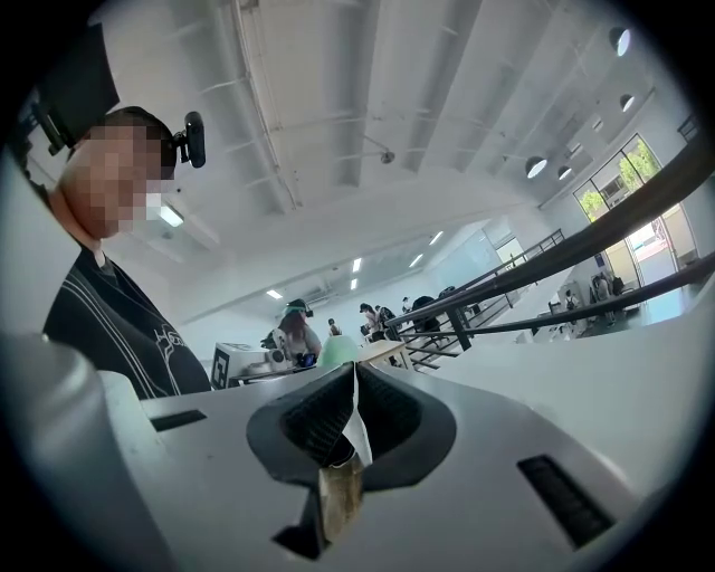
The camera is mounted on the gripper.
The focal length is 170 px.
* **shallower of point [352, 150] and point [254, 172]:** point [254, 172]
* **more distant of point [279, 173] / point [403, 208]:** point [403, 208]
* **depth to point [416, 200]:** 3.23m
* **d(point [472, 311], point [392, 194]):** 3.34m
